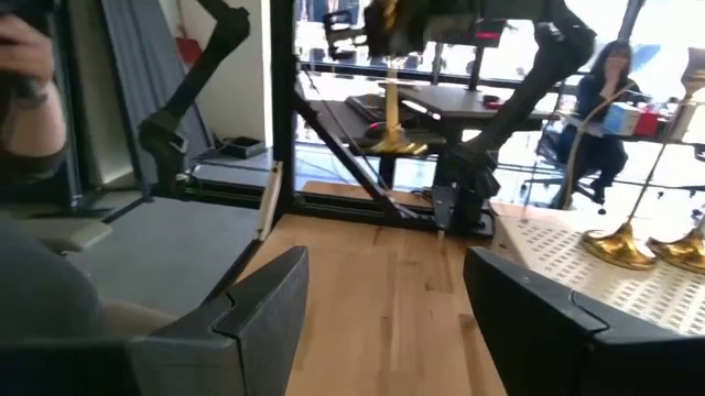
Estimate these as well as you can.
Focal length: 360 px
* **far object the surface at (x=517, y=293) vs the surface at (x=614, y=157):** surface at (x=614, y=157)
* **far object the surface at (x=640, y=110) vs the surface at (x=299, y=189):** surface at (x=640, y=110)
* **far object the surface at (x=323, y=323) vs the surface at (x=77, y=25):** surface at (x=77, y=25)
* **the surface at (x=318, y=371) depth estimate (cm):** 39
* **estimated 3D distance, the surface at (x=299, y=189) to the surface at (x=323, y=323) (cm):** 42
